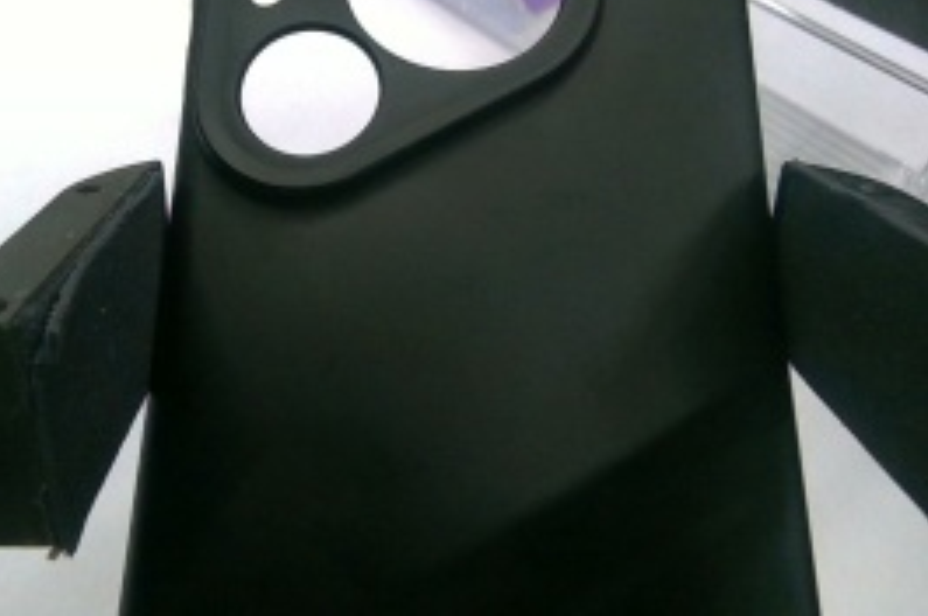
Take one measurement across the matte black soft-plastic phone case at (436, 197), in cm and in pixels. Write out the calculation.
Real size ~ 6.9 cm
Opposite edges: (176, 197), (765, 197)
Size in the image = 765 - 176 = 589 px
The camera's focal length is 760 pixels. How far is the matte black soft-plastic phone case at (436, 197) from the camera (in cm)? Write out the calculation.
Depth = focal length * real size / size in the image = 760 * 6.9 / 589 = 8.9 cm
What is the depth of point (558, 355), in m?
0.084
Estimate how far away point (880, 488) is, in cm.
20.9
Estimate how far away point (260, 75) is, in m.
0.292
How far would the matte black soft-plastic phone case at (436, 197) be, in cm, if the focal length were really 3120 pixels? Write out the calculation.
Depth = focal length * real size / size in the image = 3120 * 6.9 / 589 = 36.6 cm
